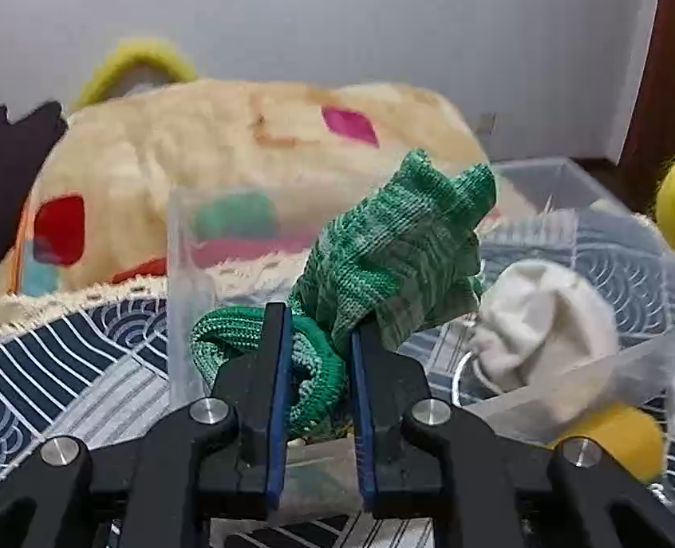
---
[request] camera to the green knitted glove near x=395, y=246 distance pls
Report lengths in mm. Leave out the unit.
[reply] 112
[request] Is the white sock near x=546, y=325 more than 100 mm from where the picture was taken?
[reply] Yep
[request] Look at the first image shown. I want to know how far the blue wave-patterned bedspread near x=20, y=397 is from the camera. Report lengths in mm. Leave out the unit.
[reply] 221
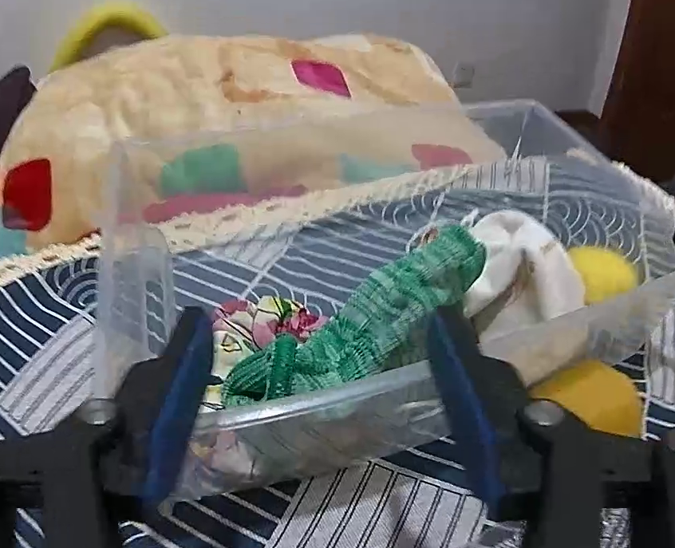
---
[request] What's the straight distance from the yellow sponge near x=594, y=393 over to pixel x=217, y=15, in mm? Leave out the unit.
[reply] 1469
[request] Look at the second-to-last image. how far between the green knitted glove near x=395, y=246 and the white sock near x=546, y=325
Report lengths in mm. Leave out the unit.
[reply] 135
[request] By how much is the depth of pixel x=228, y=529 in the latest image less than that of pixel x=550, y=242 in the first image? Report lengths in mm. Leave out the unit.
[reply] 162
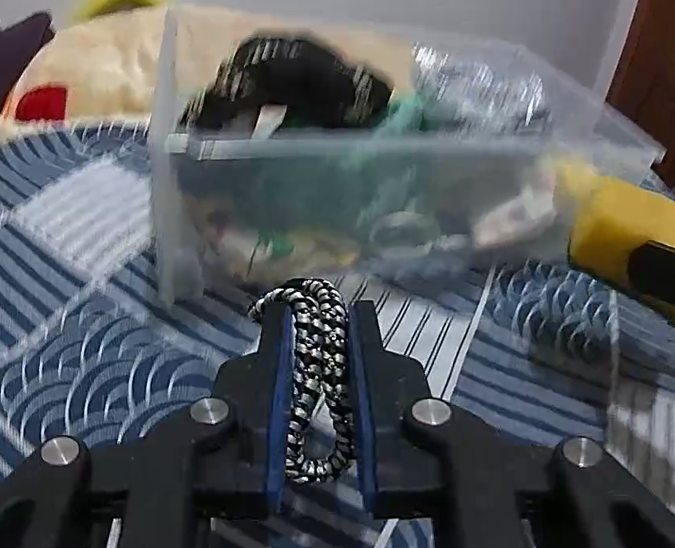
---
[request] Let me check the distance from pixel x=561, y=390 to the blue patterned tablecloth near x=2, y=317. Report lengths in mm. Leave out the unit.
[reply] 234
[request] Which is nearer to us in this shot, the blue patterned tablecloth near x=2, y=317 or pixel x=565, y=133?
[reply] blue patterned tablecloth near x=2, y=317
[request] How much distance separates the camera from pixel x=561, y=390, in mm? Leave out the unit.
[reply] 190
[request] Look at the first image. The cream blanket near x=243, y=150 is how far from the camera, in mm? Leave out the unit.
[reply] 635
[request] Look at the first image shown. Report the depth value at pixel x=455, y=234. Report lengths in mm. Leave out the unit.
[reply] 121
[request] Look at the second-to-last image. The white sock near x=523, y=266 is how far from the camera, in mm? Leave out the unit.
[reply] 205
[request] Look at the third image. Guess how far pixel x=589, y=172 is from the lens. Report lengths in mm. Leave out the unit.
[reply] 212
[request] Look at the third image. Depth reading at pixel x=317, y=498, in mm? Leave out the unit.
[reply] 148
